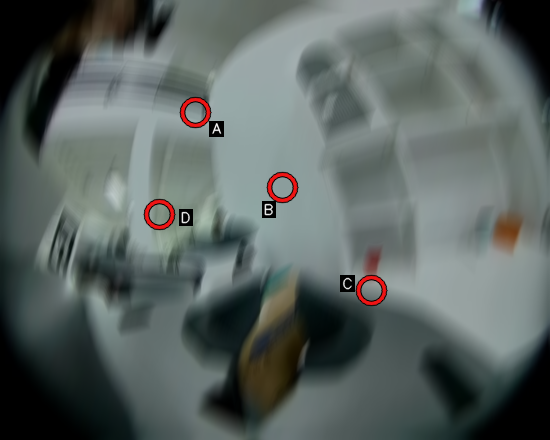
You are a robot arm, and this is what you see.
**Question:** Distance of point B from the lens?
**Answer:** 35.4 inches

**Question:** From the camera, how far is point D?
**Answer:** 178.2 inches

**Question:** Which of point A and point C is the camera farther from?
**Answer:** Point A

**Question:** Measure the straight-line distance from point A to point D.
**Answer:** 206.3 inches

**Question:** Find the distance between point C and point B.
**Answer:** 30.3 inches

